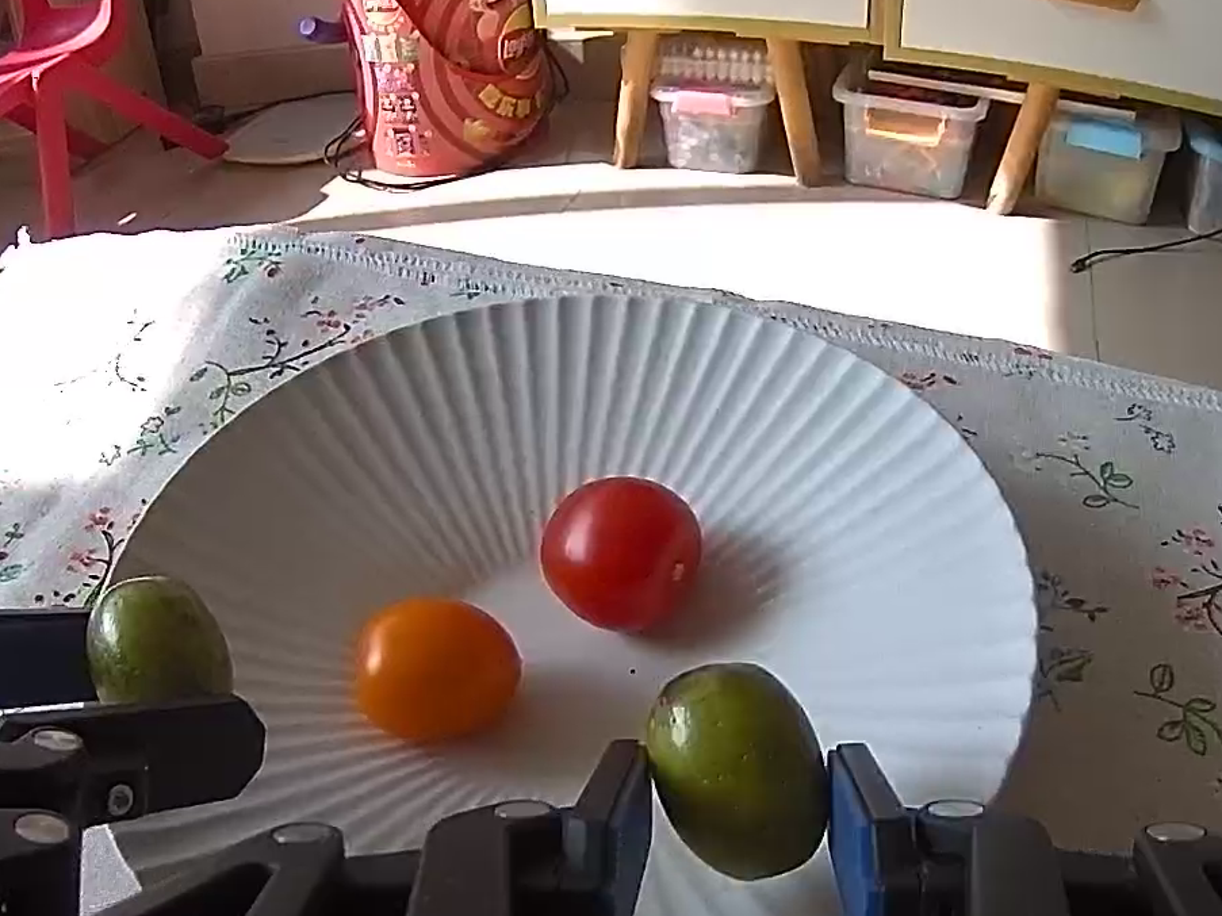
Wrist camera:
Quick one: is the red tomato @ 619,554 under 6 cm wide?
yes

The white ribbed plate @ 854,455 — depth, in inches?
9.9 in

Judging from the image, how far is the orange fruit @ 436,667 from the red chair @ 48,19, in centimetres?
151.3 cm

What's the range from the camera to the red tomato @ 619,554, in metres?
0.228 m

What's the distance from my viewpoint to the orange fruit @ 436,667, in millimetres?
207 mm

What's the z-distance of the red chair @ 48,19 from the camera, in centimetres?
108.0 cm

